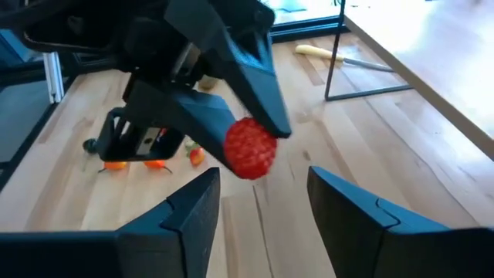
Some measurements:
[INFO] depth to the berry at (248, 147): 0.095 m.
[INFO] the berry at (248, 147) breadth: 0.022 m.
